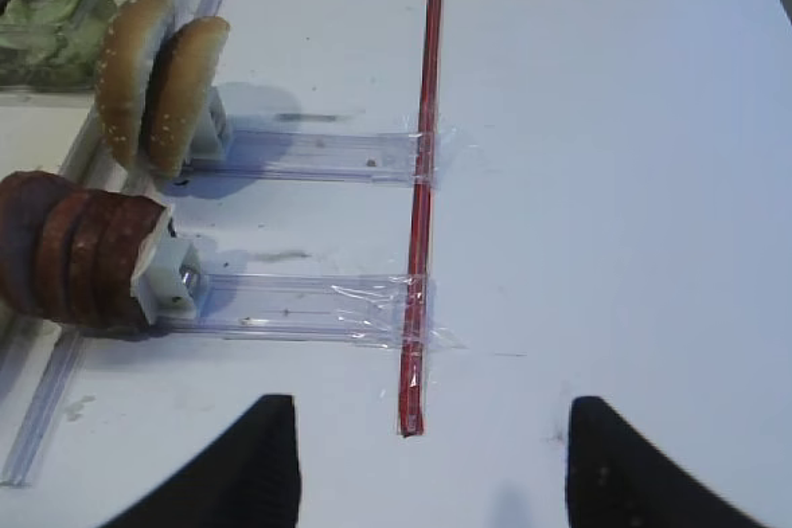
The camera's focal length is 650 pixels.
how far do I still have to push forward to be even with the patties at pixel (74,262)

around 0.166 metres

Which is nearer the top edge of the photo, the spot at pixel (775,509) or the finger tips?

the finger tips

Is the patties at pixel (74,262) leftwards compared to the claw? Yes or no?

yes

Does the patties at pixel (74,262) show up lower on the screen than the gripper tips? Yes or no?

no

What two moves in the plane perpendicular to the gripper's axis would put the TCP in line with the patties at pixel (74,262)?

0.153 metres to the left and 0.029 metres down

